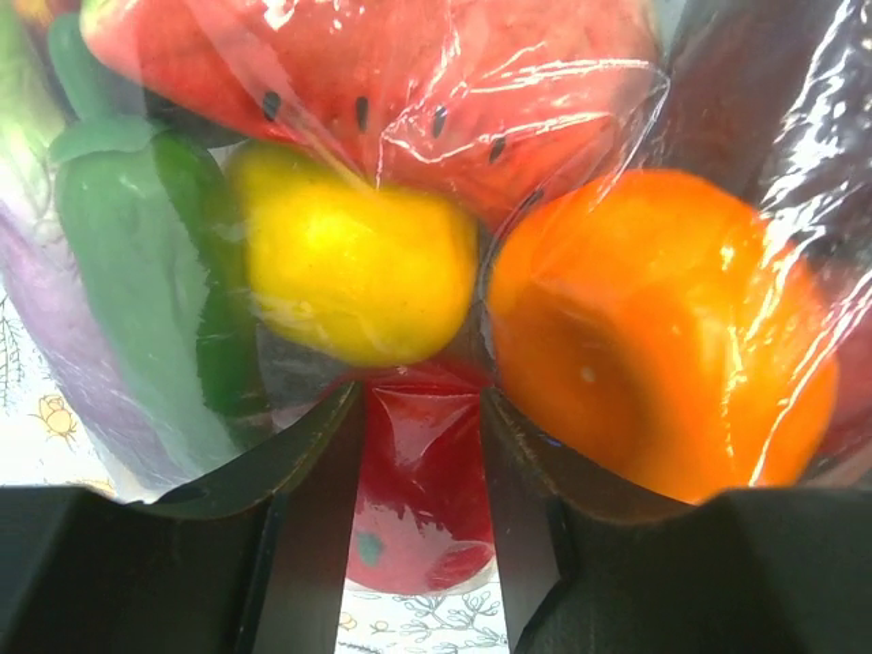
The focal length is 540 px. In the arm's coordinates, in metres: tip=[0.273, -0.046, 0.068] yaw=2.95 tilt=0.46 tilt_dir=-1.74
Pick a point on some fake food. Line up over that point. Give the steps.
Fake food: at (356, 273)
Spot straight below the gripper: (420, 396)
Gap right in the image ≈ -0.014 m
Gap up in the image ≈ 0.040 m
Image right, in the arm's axes = (cos(yaw), sin(yaw)) = (cos(2.95), sin(2.95)) = (-0.982, 0.190)
Image up, in the arm's axes = (-sin(yaw), cos(yaw)) = (-0.190, -0.982)
Move = gap right × image right + gap up × image up = -0.014 × (-0.982, 0.190) + 0.040 × (-0.190, -0.982) = (0.006, -0.042) m
New position = tip + move = (0.273, -0.046) + (0.006, -0.042) = (0.279, -0.088) m
Length of the move = √(0.006² + (-0.042)²) = 0.042 m
Lined up to begin with (within 0.02 m)? 0.042 ≥ 0.02, so no
